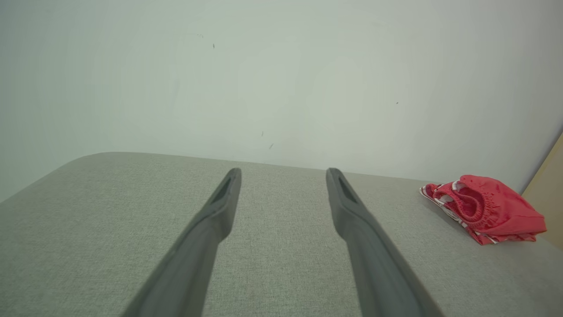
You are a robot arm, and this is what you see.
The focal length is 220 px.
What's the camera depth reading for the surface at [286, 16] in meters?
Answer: About 0.488 meters
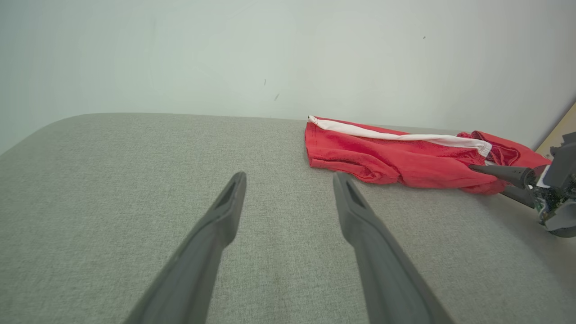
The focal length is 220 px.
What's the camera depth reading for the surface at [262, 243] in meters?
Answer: About 0.212 meters
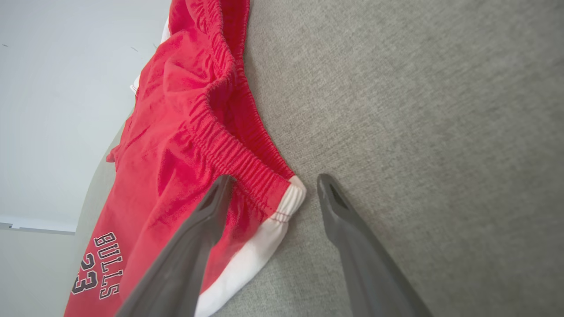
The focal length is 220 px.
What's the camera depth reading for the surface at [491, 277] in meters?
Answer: About 0.063 meters
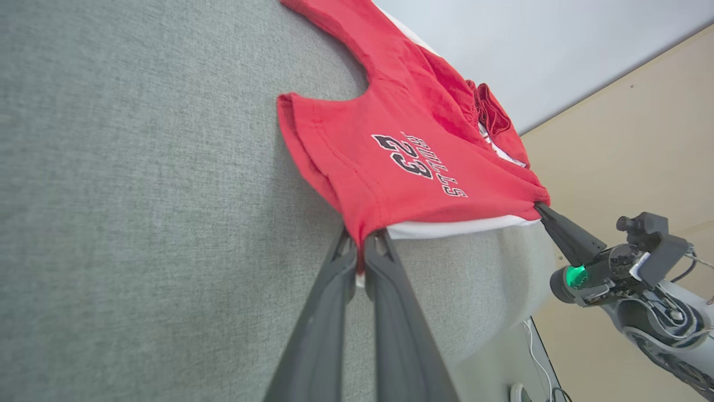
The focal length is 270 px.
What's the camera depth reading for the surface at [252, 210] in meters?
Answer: About 0.135 meters
